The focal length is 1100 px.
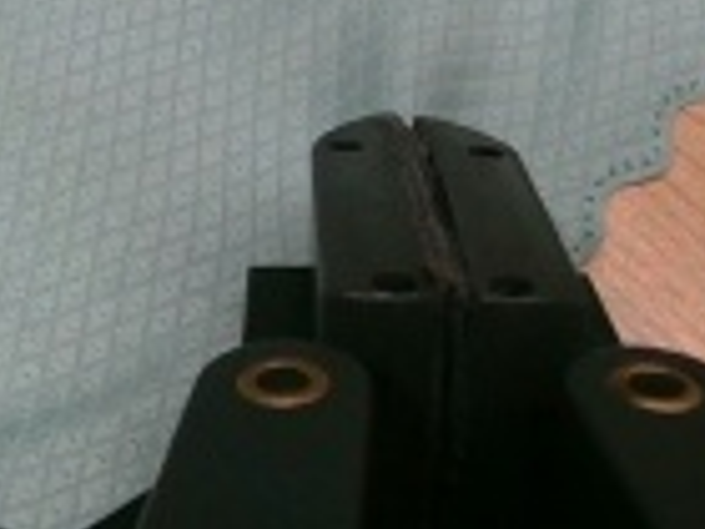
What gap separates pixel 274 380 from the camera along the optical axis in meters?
0.073

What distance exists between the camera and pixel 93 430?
10.6 centimetres

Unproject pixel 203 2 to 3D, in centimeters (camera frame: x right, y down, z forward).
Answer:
(-1.7, -3.0, 12.4)

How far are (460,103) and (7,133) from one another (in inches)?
1.96

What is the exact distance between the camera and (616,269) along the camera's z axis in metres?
0.117

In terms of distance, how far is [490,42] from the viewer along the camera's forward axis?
125mm

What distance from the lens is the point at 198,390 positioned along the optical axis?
0.231 ft

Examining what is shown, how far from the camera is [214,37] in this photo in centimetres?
12.2

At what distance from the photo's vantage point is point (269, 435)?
2.62 inches

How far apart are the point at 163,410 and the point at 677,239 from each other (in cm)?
5.7

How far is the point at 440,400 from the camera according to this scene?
7.9 centimetres

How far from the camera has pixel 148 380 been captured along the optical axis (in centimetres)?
10.8

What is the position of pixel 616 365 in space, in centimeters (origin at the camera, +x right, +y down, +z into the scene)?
(1.7, 0.7, 7.4)

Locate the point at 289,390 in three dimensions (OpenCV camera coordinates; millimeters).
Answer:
(-4, 8, 72)

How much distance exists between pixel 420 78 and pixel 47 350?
0.050m
